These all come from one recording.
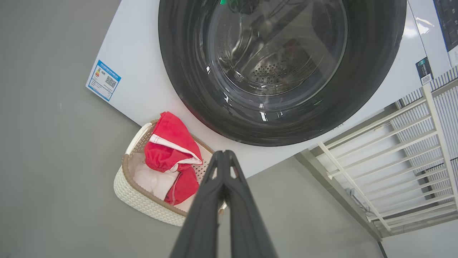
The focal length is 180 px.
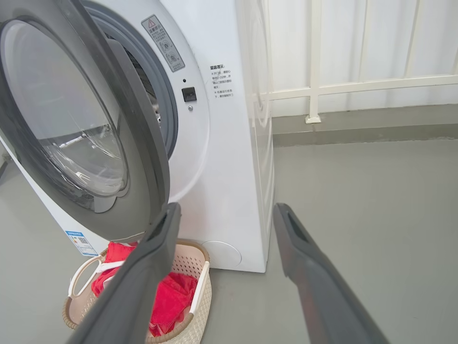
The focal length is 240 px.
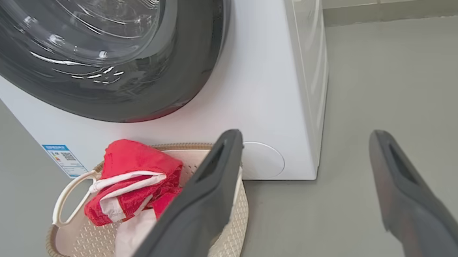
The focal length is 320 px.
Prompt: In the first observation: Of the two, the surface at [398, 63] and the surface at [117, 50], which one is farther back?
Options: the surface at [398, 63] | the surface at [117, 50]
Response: the surface at [117, 50]

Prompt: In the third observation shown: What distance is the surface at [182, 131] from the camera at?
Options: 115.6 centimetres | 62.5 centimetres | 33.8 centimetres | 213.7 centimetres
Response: 62.5 centimetres

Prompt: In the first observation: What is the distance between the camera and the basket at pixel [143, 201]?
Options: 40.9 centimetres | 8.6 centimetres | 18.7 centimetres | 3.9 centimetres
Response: 40.9 centimetres

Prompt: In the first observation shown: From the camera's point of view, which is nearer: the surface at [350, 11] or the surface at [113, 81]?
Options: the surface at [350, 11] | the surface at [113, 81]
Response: the surface at [350, 11]

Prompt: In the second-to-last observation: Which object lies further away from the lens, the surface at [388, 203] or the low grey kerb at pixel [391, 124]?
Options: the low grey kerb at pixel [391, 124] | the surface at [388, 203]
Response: the low grey kerb at pixel [391, 124]

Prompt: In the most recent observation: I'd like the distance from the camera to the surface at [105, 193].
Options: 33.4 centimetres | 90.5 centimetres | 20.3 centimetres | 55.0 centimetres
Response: 55.0 centimetres

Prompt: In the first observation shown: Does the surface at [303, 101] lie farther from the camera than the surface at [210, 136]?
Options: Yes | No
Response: No

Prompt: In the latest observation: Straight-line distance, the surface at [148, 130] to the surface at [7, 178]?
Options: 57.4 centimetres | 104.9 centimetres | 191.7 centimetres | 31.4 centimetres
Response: 57.4 centimetres

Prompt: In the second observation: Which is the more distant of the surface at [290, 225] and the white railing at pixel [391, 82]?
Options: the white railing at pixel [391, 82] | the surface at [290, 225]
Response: the white railing at pixel [391, 82]

